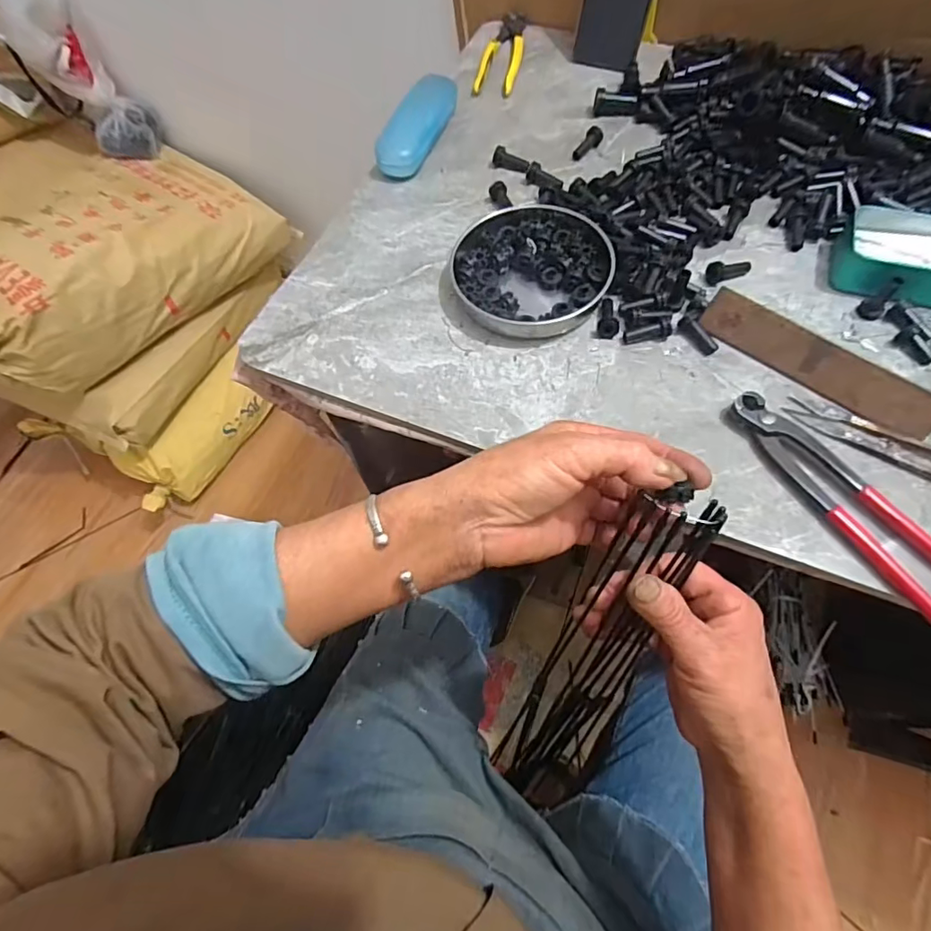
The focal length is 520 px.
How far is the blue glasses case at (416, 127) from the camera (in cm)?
56.5
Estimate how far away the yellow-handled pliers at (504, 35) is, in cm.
63.6
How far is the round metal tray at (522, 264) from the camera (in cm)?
46.8
